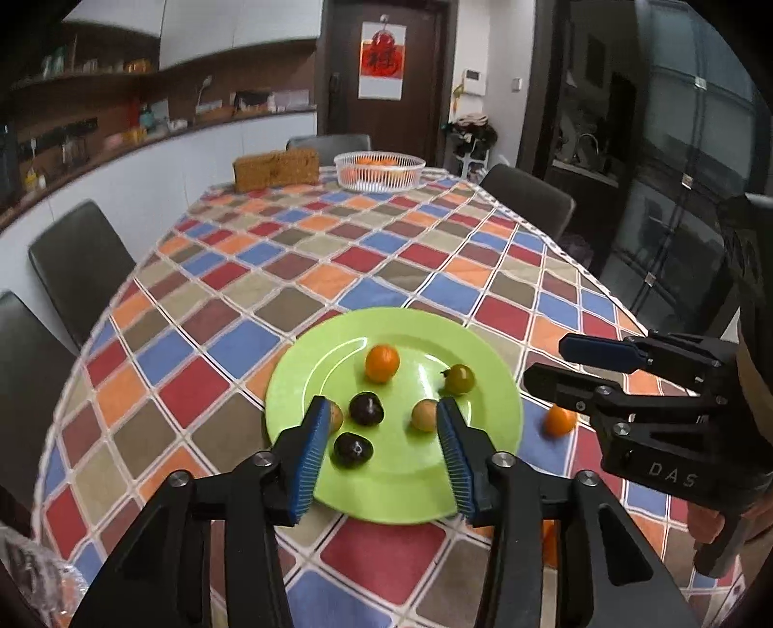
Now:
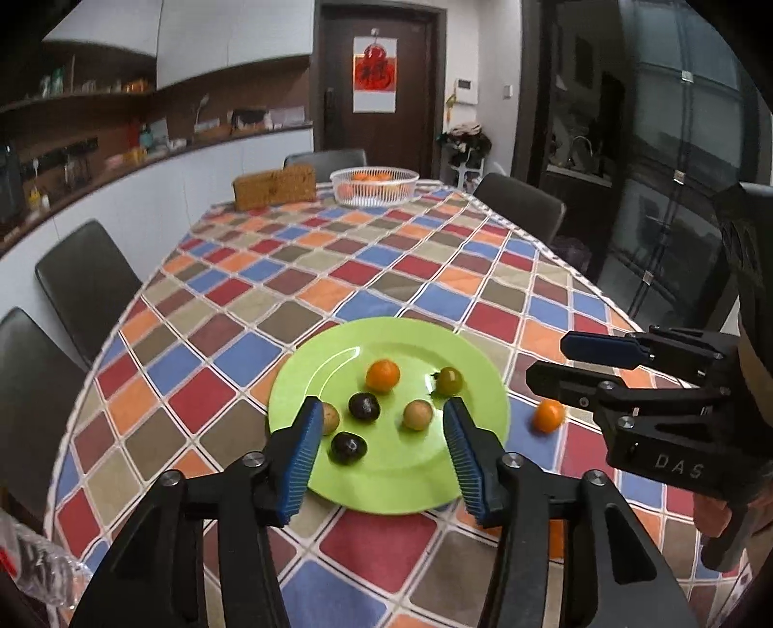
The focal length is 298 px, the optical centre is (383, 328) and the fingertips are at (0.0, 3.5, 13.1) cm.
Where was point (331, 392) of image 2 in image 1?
[332, 387]
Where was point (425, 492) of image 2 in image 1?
[435, 500]
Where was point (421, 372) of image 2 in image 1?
[426, 366]
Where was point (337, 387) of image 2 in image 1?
[339, 381]
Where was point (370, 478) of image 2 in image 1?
[376, 484]
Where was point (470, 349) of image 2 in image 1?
[480, 345]
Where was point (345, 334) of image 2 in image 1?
[348, 325]
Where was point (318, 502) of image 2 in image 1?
[318, 509]
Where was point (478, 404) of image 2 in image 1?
[488, 403]
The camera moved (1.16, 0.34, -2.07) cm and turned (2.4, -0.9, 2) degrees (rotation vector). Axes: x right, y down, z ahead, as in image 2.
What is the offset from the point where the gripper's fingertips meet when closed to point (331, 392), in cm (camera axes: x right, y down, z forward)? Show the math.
Match in image 1: (332, 387)
Lens distortion: too large to triangulate
Depth ≈ 28.0 cm
Right of the camera ≈ -5.0 cm
Down from the camera ≈ 6.2 cm
From the fingertips = (right, down, depth) - fingertips = (-5.0, 6.2, 28.0) - (0.0, 3.5, 13.1) = (-5.0, 2.7, 14.9) cm
Between the fingers? no
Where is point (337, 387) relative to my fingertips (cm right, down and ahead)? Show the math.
Match in image 1: (339, 381)
Lens distortion: small
Corrected for the turn = (339, 381) rotated by (-2.4, 0.9, -2) degrees = (346, 395)
Shift in x = 346 - 337 = 9 px, too small to triangulate
Depth ≈ 28.6 cm
Right of the camera ≈ -4.5 cm
Down from the camera ≈ 5.8 cm
From the fingertips = (right, down, depth) - fingertips = (-4.5, 5.8, 28.6) - (0.0, 3.5, 13.1) = (-4.5, 2.3, 15.5) cm
Between the fingers? no
